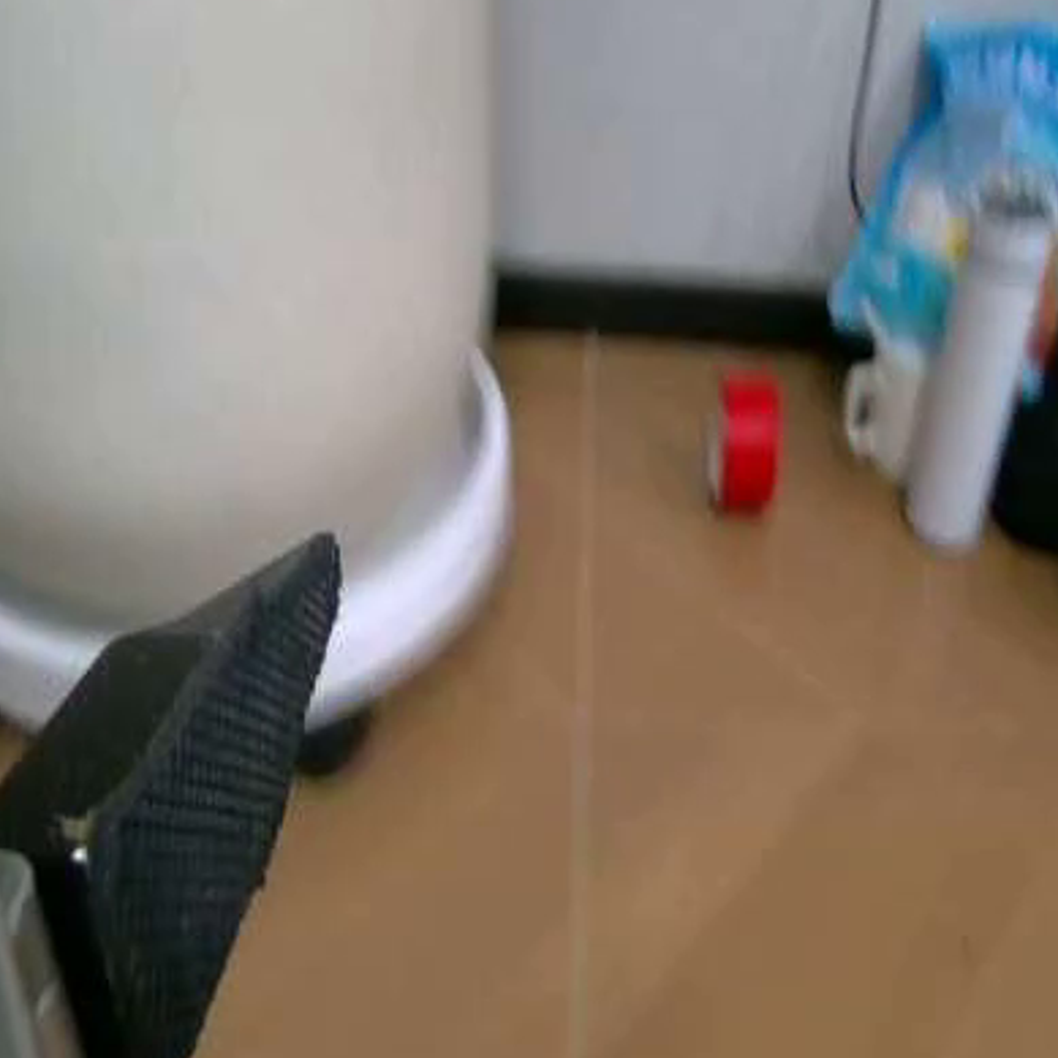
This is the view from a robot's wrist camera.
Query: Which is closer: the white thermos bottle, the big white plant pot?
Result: big white plant pot
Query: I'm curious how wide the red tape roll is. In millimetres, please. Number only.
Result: 58
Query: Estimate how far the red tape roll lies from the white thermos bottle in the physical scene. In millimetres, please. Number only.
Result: 176
